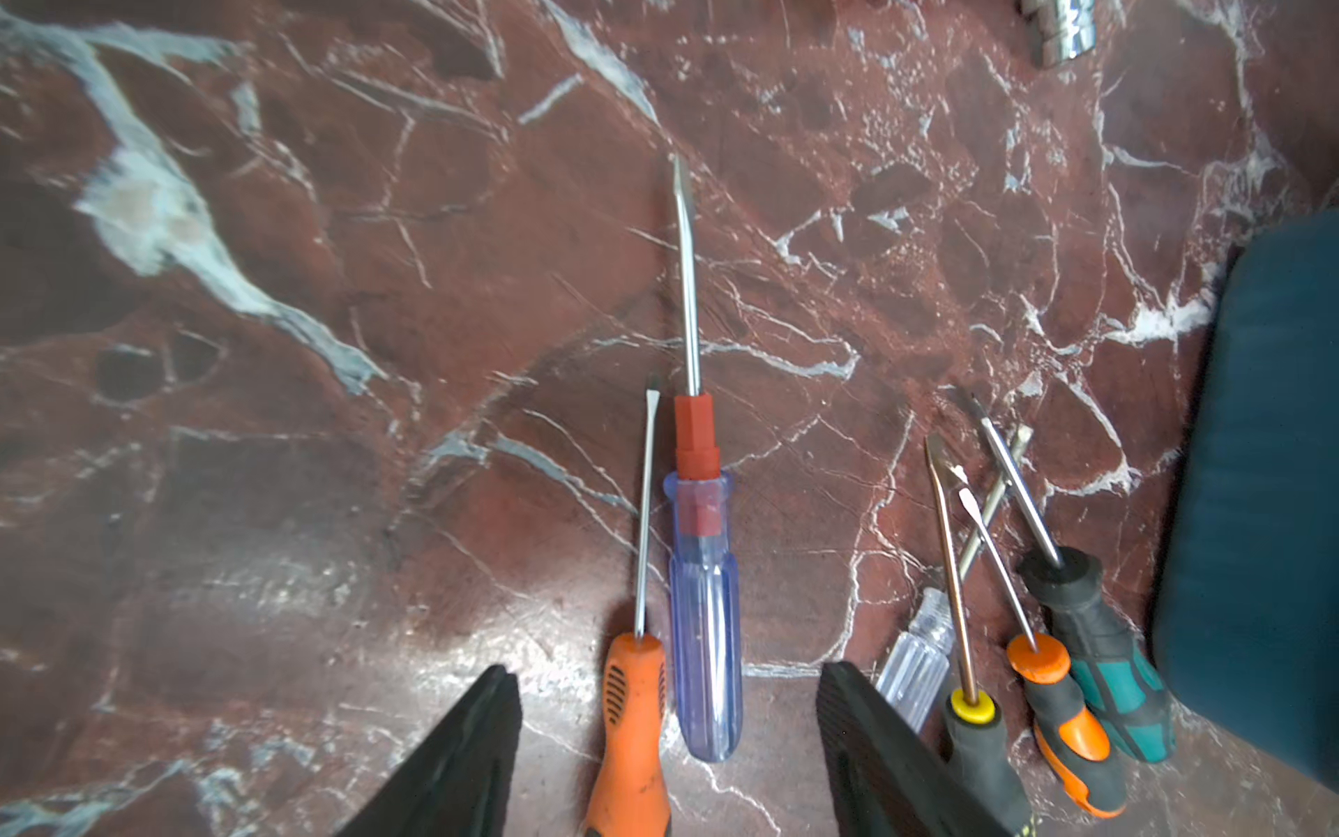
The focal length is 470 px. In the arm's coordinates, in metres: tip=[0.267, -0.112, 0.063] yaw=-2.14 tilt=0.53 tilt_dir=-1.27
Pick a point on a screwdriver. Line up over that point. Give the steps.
Screwdriver: pixel (704, 570)
Going straight down, the gripper lands at: (608, 581)
Offset right in the image ≈ 0.026 m
Offset up in the image ≈ 0.005 m
Image right, in the arm's axes = (cos(yaw), sin(yaw)) = (cos(-2.14), sin(-2.14)) = (-0.539, -0.842)
Image up, in the arm's axes = (-sin(yaw), cos(yaw)) = (0.842, -0.539)
Move = offset right * image right + offset up * image up = 0.026 * (-0.539, -0.842) + 0.005 * (0.842, -0.539) = (-0.010, -0.025) m
Target = tip + move = (0.267, -0.112) + (-0.010, -0.025) = (0.257, -0.137) m
Length of the move = sqrt((-0.010)^2 + (-0.025)^2) = 0.027 m
Lined up already (within 0.02 m)? 0.027 >= 0.02, so no
